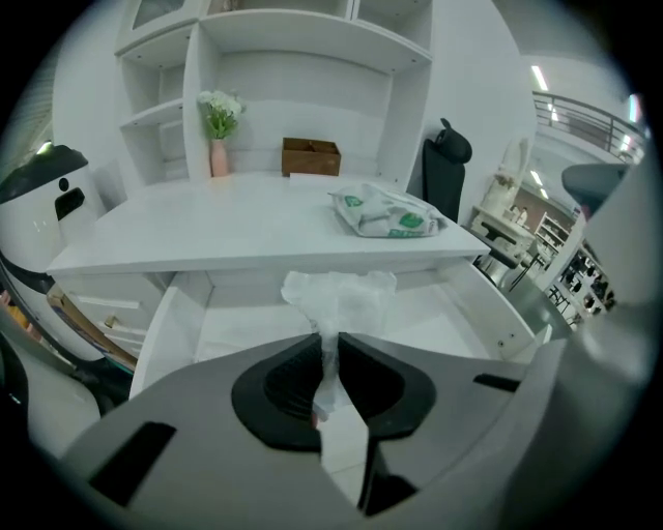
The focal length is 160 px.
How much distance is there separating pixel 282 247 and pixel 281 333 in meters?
0.129

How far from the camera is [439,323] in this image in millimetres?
249

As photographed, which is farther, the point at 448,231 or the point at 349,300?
the point at 448,231

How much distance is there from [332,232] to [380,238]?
2.52 inches

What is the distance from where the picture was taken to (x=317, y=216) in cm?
22.5

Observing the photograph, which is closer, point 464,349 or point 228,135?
point 464,349

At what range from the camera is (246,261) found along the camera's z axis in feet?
0.454

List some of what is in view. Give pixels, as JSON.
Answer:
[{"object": "crumpled tissue", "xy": [337, 298]}]

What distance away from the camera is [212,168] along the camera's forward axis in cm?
41.3

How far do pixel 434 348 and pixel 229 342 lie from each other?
12.45 inches

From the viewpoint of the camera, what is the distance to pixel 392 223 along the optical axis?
189mm

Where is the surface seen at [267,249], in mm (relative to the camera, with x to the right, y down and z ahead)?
(-61, -12, 148)

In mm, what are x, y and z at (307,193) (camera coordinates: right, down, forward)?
(-49, -155, 328)

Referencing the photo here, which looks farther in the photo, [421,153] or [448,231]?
[421,153]

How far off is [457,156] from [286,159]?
0.875m

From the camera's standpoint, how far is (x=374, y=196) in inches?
7.79

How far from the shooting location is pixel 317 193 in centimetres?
33.4

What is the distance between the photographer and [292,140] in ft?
1.568
